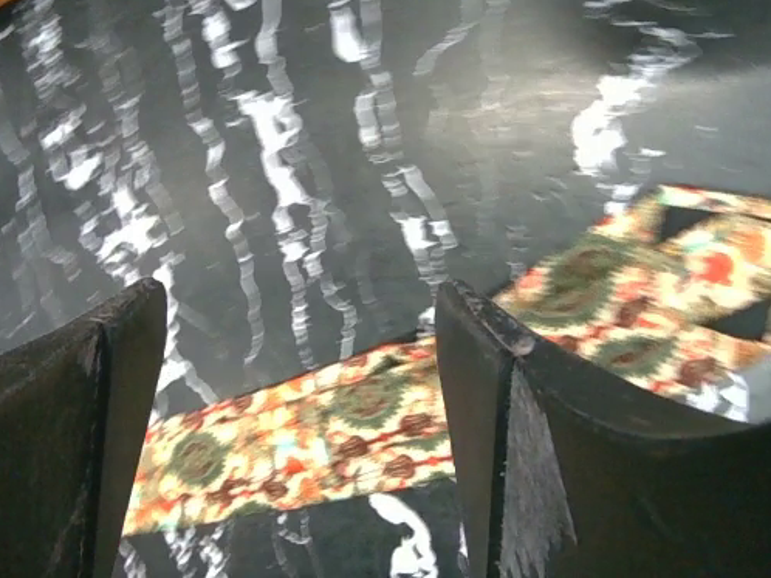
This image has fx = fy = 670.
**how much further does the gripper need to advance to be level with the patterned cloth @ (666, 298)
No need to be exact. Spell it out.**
Seventy millimetres.

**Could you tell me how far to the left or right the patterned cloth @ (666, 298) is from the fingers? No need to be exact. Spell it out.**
Right by one hundred fifty-one millimetres.

